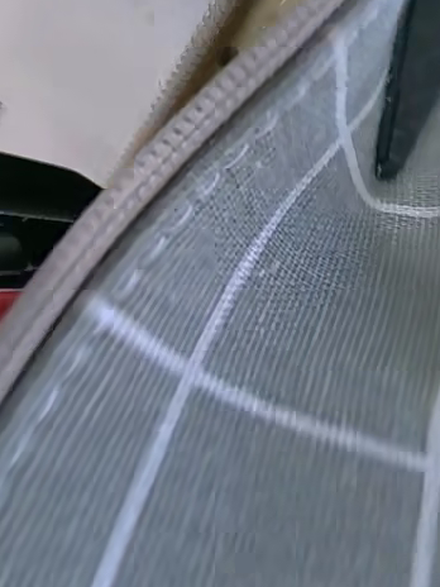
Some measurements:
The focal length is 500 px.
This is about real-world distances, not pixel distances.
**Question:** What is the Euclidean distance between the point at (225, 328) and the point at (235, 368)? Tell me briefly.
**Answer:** About 0.6 cm, straight-line.

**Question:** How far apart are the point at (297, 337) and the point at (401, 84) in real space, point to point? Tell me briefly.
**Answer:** Close to 4.5 cm.

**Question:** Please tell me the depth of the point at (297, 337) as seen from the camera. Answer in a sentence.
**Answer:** Its depth is about 7.4 cm.

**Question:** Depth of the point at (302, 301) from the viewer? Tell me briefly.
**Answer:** Close to 7.4 cm.

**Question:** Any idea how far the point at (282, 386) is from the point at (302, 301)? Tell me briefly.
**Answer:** About 1.3 cm.

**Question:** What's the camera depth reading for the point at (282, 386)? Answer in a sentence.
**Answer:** The camera is 7.2 cm from the point at (282, 386).

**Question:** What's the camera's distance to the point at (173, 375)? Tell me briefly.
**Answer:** Maybe 6.6 cm.

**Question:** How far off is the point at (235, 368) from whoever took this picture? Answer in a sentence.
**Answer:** Its depth is about 6.9 cm.

